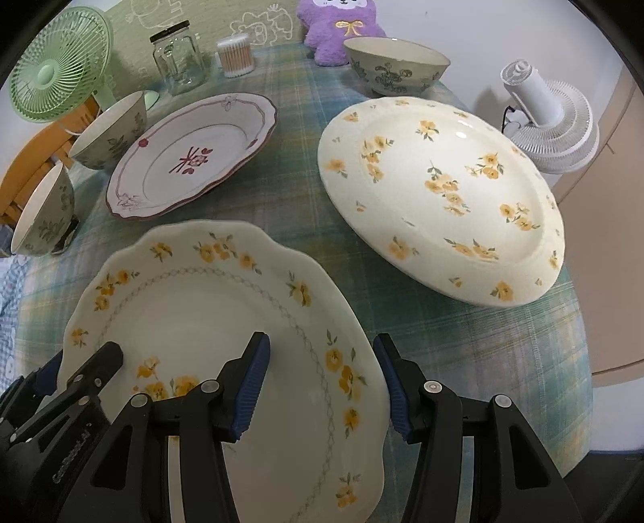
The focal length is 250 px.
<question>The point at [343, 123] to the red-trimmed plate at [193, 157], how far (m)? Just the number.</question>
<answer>0.146</answer>
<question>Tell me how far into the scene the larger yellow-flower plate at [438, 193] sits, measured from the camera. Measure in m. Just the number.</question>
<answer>0.168</answer>
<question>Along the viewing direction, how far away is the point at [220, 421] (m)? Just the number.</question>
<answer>0.063</answer>
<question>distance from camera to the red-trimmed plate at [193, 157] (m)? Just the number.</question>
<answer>0.199</answer>
